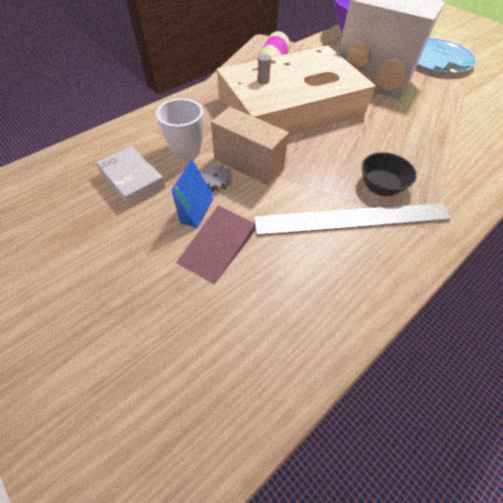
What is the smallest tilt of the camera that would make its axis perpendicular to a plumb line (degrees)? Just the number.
56
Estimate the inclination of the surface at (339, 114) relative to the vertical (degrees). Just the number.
0
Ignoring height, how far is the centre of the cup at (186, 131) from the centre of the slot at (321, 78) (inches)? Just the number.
10
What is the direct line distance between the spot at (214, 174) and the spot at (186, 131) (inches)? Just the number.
3
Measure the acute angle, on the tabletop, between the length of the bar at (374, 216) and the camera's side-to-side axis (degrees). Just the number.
6
